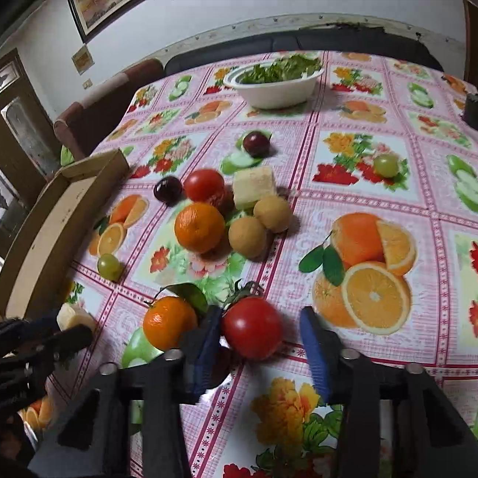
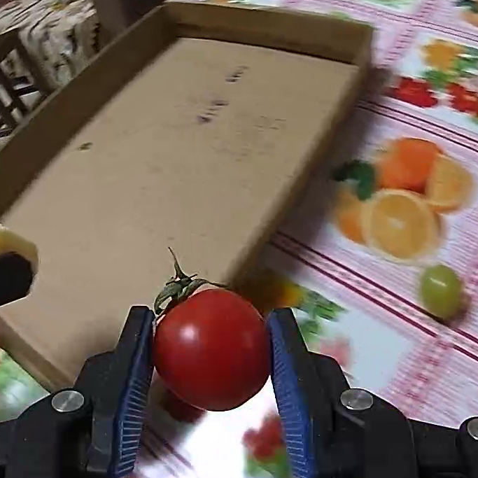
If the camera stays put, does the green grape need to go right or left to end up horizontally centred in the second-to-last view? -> right
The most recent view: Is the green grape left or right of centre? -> right
